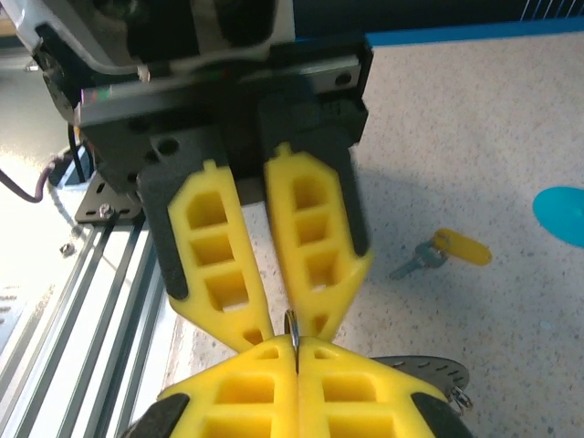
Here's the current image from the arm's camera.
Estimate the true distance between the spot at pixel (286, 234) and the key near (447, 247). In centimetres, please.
24.4
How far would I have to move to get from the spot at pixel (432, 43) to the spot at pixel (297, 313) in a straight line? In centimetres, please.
60.3
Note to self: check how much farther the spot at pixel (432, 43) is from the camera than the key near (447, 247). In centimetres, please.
25.9
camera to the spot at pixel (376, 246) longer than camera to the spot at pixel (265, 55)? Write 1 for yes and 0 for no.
1
